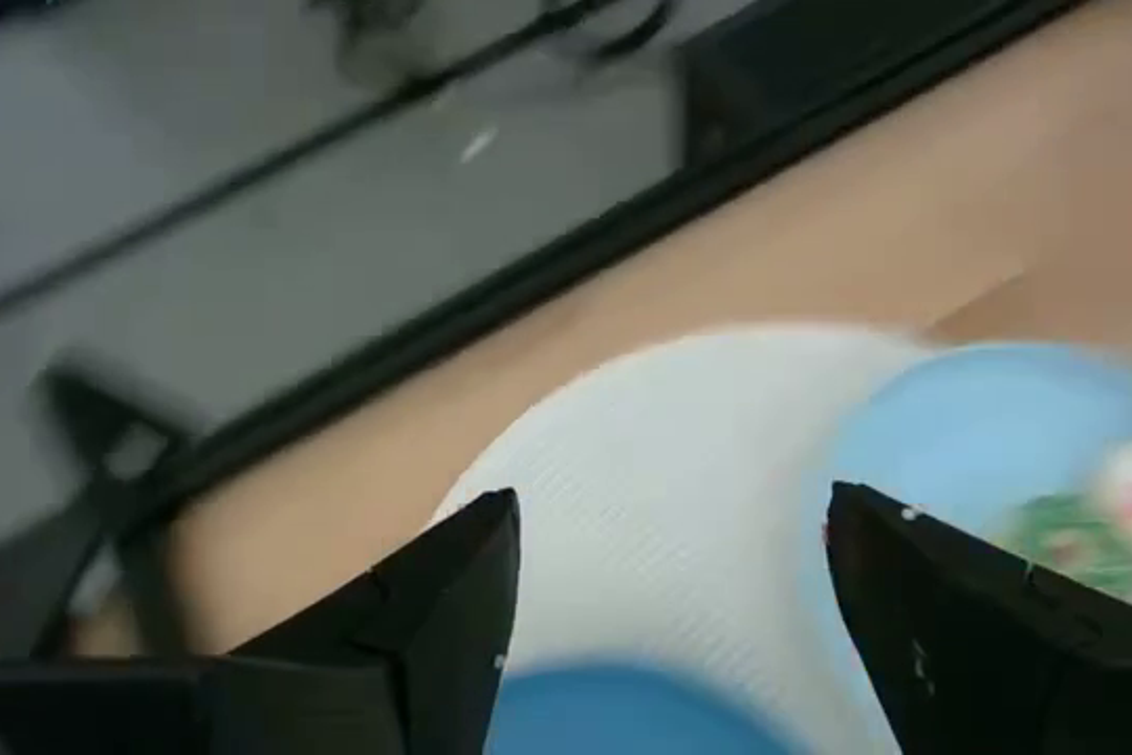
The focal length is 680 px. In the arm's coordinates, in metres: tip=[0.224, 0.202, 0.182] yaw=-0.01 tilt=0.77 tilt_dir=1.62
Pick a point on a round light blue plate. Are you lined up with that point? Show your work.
Round light blue plate: at (602, 709)
Going straight down, the gripper lands at: (658, 617)
Error right in the picture ≈ -0.023 m
Error up in the picture ≈ -0.034 m
Picture right, in the arm's axes = (cos(yaw), sin(yaw)) = (cos(-0.01), sin(-0.01)) = (1.000, -0.010)
Picture up, in the arm's axes = (-sin(yaw), cos(yaw)) = (0.010, 1.000)
Move = error right × picture right + error up × picture up = -0.023 × (1.000, -0.010) + (-0.034) × (0.010, 1.000) = (-0.023, -0.034) m
New position = tip + move = (0.224, 0.202) + (-0.023, -0.034) = (0.201, 0.168) m
Length of the move = √((-0.023)² + (-0.034)²) = 0.041 m
Lined up (within 0.02 m)? 0.041 ≥ 0.02, so no
